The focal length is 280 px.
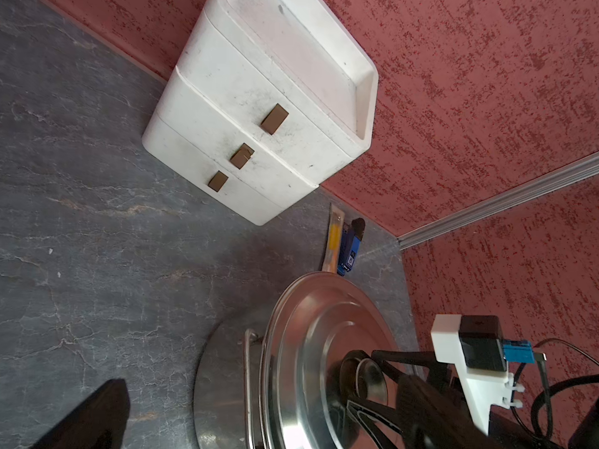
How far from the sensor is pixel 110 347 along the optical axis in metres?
0.308

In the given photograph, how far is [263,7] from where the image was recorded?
1.272ft

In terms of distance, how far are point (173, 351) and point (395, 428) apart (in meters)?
0.273

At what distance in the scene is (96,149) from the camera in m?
0.383

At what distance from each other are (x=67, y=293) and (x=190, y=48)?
0.312m

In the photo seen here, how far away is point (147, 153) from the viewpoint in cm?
44.1

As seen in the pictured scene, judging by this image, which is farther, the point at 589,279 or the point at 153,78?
the point at 589,279

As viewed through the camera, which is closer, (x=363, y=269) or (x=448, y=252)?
(x=363, y=269)

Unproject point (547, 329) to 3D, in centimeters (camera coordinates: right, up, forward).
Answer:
(56.2, -22.7, 72.3)

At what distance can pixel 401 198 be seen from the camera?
0.879m

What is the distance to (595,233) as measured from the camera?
732 mm

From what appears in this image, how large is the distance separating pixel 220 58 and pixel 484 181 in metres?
0.777

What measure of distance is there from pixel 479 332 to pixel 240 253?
0.364 m

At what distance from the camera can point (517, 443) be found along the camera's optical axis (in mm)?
254

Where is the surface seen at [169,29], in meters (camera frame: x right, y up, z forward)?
(-0.235, 0.328, 0.486)

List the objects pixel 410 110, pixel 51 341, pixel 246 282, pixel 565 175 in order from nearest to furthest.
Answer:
pixel 51 341
pixel 246 282
pixel 410 110
pixel 565 175

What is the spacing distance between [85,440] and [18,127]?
433 mm

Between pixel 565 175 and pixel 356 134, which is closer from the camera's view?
pixel 356 134

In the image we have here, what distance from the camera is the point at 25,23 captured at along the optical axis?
0.374 meters

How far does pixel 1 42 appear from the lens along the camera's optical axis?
341mm

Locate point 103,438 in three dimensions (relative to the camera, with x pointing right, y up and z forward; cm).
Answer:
(-5.8, -5.9, 7.4)

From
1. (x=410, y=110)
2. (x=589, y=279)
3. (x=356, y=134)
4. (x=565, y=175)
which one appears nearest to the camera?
(x=356, y=134)

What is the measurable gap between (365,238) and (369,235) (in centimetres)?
2.8
